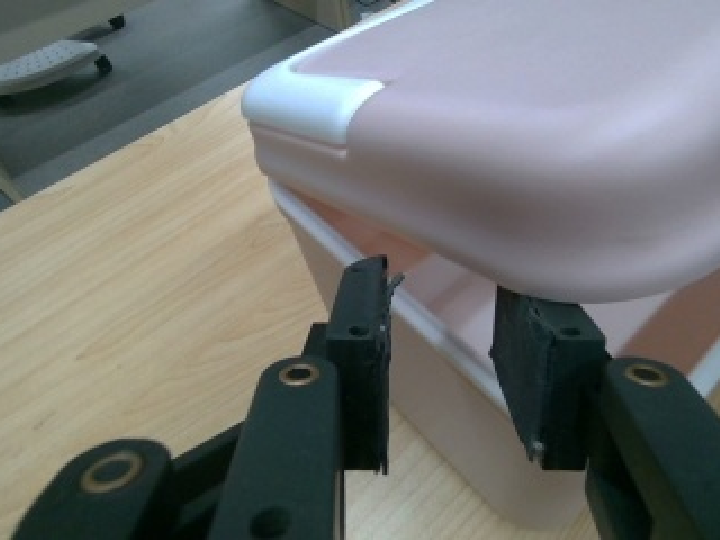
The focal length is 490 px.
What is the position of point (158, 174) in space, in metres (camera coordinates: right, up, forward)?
(-0.163, 0.078, 0.408)

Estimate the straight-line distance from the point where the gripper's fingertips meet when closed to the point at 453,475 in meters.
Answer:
0.151

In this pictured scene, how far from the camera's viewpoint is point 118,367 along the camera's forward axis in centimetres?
29.8

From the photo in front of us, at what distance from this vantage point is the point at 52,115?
164.8cm

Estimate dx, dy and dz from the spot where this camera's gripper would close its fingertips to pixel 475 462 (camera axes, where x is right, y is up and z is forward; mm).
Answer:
(29, -69, 78)

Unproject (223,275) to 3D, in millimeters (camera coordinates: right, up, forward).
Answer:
(-89, -4, 329)

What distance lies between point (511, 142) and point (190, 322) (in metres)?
0.273

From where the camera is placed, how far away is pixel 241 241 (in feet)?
1.136

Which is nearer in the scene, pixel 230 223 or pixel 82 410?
pixel 82 410

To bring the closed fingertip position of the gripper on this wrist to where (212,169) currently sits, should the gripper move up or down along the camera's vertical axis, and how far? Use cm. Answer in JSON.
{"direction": "up", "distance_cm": 8.8}

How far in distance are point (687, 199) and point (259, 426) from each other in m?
0.069

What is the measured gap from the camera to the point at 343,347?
0.249ft

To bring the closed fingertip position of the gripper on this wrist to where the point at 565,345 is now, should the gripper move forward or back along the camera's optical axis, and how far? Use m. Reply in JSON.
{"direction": "back", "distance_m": 0.041}

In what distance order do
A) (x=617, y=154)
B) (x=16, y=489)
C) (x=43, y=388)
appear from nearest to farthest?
(x=617, y=154), (x=16, y=489), (x=43, y=388)

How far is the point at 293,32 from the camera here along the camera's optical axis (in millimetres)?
1783

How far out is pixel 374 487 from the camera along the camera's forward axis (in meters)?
0.233

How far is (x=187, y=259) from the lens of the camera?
34.4 centimetres

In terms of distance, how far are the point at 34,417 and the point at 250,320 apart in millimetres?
129

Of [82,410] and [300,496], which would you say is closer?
[300,496]

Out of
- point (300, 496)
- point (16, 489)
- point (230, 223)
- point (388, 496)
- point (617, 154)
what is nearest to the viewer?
point (300, 496)

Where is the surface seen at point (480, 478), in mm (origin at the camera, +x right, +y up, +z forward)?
(51, -88, 202)

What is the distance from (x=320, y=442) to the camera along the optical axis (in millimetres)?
58

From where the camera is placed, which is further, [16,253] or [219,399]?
[16,253]

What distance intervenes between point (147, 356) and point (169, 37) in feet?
6.337

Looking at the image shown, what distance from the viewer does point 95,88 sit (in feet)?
5.611

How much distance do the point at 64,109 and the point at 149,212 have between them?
1.597m

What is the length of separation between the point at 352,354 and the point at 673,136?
67 millimetres
